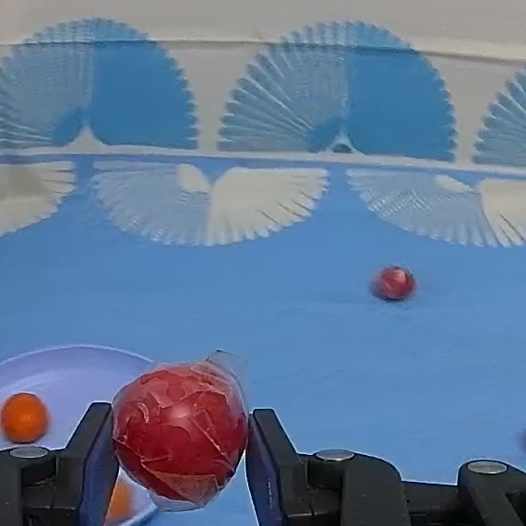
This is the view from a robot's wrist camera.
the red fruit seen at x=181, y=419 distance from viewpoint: 12.5 cm
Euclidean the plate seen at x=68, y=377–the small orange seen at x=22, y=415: 6.3 cm
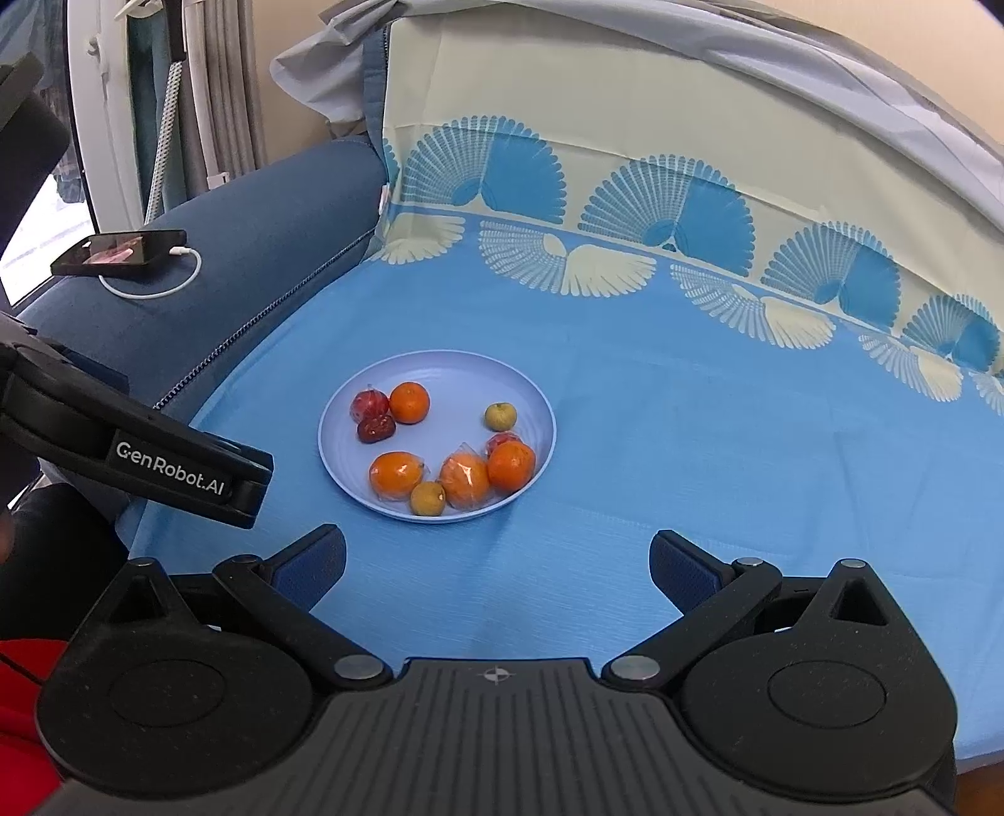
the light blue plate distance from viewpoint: 45.1 cm
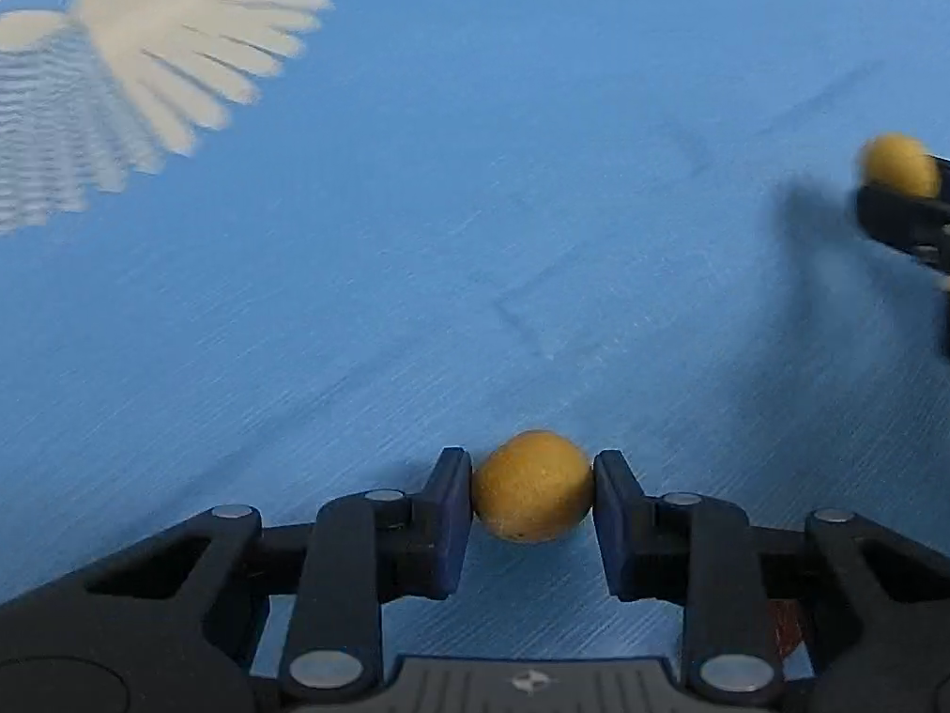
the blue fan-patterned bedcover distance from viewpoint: 22.9 cm
